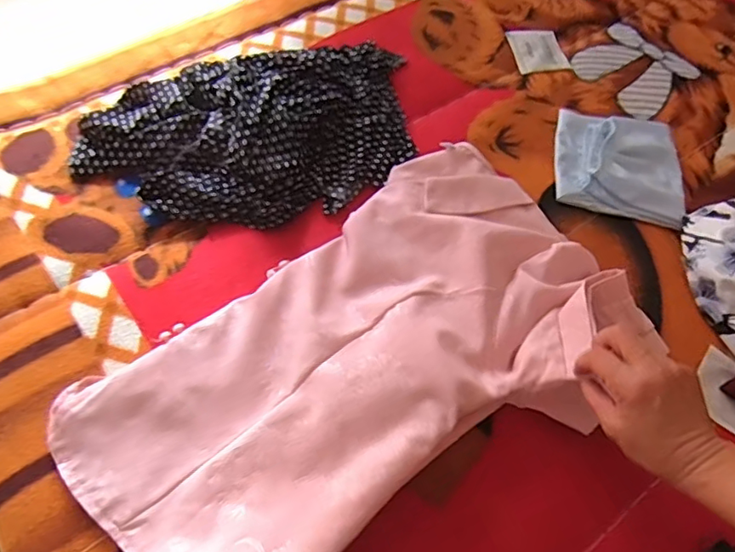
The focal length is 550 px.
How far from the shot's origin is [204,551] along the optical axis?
41.1cm

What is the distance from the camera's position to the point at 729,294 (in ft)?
1.821

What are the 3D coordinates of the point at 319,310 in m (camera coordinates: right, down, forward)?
(-0.045, 0.033, 0.521)

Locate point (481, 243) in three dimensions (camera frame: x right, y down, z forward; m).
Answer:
(0.114, -0.033, 0.547)

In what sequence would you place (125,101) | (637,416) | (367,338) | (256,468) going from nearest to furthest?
(637,416), (256,468), (367,338), (125,101)

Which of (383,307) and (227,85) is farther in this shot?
(227,85)

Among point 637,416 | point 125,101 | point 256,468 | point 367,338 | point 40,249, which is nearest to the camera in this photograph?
point 637,416

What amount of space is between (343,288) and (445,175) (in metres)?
0.171

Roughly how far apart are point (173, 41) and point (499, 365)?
0.587 m

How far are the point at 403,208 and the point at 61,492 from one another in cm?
39.7

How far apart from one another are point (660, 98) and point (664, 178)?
0.148 metres

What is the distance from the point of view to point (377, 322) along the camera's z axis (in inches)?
20.33

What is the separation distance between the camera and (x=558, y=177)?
2.124 feet

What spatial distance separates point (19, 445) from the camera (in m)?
0.467

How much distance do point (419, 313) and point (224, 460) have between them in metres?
0.213

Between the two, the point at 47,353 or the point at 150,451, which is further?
the point at 47,353

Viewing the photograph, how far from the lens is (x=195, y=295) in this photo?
1.801 ft

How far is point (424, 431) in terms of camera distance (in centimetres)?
44.8

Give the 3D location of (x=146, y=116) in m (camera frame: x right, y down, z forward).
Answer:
(-0.249, -0.180, 0.622)

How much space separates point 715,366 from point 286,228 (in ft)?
1.510

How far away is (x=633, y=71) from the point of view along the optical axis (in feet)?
2.468

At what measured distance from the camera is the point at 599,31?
78.6 centimetres

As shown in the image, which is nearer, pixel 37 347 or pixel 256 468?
pixel 256 468
